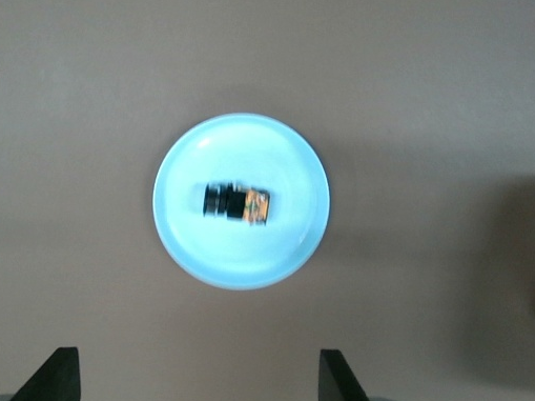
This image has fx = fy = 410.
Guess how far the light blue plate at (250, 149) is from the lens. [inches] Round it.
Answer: 17 inches
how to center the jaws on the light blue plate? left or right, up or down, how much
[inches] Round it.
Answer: Right by 1 inch, up by 4 inches
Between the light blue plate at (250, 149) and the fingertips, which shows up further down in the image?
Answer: The fingertips
